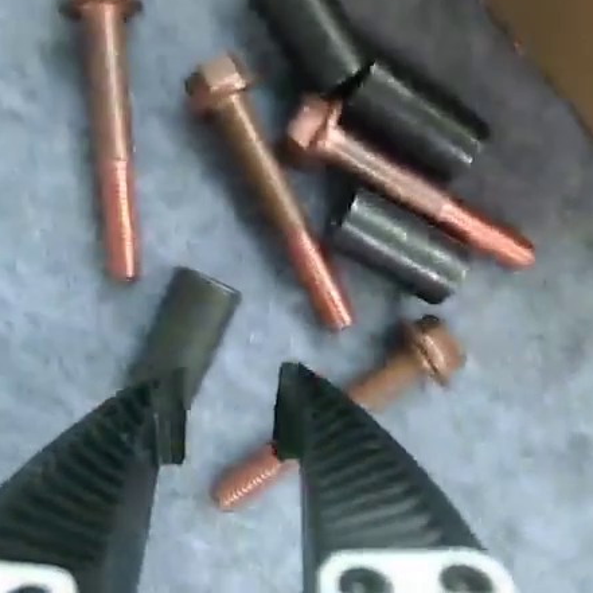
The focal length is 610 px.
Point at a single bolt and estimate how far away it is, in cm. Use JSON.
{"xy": [104, 114], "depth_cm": 14.9}
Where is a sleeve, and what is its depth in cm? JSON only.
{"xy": [402, 245], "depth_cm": 15.1}
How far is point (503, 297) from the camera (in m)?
0.169
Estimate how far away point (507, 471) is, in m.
0.171
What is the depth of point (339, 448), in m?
0.100
